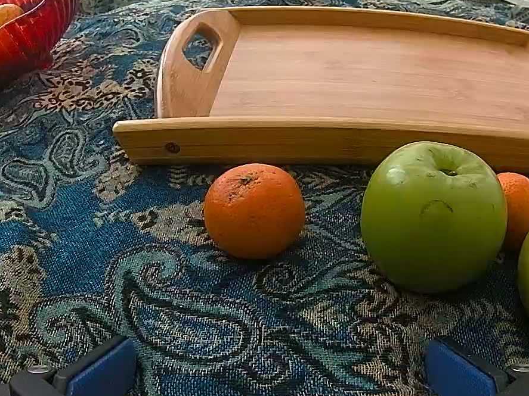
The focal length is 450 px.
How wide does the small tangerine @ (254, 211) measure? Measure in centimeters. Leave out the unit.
3.9
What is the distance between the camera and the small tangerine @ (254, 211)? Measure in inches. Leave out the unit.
6.4
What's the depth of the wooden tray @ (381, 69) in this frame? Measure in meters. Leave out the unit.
0.313
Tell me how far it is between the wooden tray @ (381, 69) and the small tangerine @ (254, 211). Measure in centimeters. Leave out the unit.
20.7
